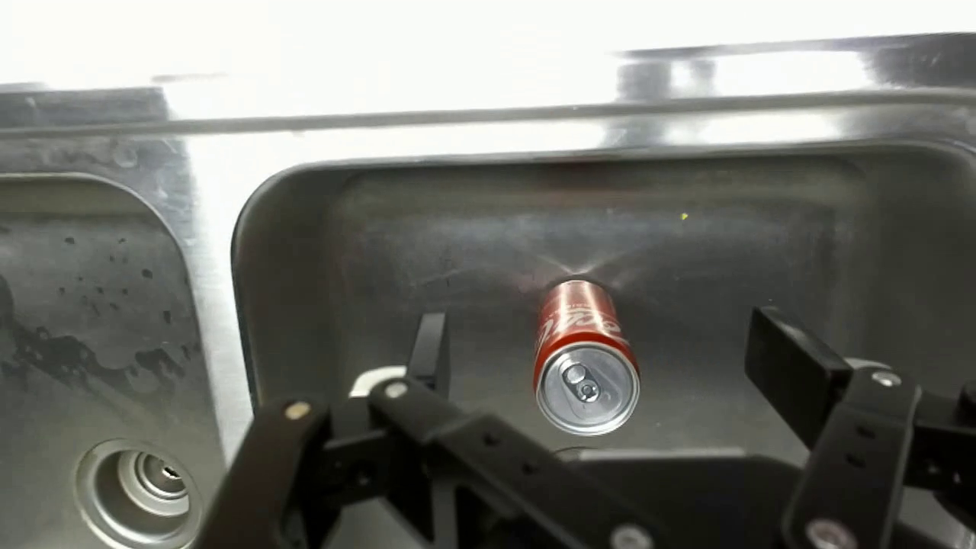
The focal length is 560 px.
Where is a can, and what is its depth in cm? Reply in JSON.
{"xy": [576, 324], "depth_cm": 30.5}
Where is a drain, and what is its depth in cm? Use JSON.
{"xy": [142, 492], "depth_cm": 48.1}
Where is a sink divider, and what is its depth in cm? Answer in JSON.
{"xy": [209, 306], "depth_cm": 27.4}
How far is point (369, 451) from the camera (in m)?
0.115
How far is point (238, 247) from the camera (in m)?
0.263
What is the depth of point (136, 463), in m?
0.473
